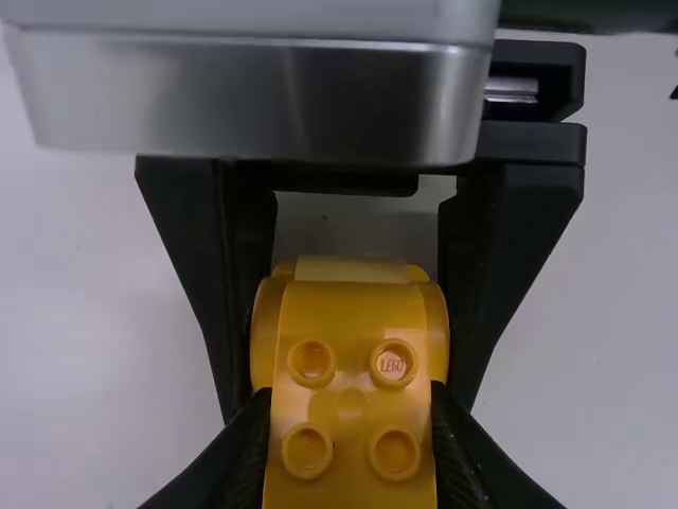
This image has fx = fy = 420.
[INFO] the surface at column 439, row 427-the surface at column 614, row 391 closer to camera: the surface at column 439, row 427
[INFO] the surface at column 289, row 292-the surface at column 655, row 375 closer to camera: the surface at column 289, row 292
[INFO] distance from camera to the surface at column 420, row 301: 4 inches
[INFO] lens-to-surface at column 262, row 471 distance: 3 inches
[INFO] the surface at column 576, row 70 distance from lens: 4 inches
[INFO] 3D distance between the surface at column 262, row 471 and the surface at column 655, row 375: 6 inches
